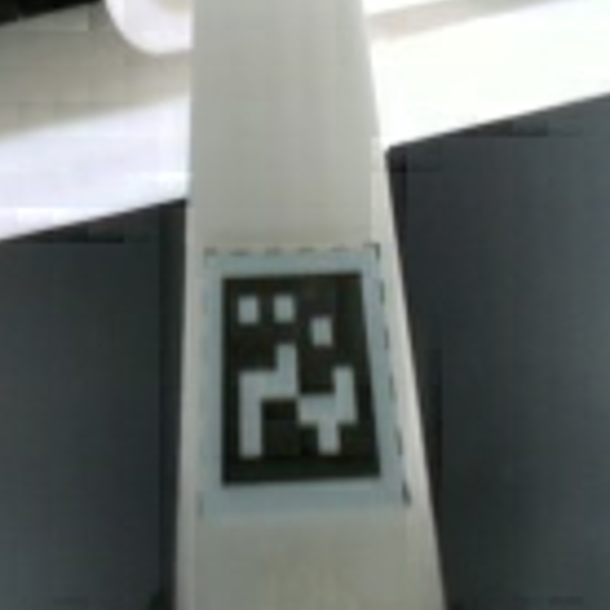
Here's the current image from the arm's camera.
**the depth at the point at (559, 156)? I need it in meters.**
0.240

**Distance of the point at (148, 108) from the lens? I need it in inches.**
7.2

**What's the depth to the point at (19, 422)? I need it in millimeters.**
277

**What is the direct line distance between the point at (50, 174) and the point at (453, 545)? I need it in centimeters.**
22.5

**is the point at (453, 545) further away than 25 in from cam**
no

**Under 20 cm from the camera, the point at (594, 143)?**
no

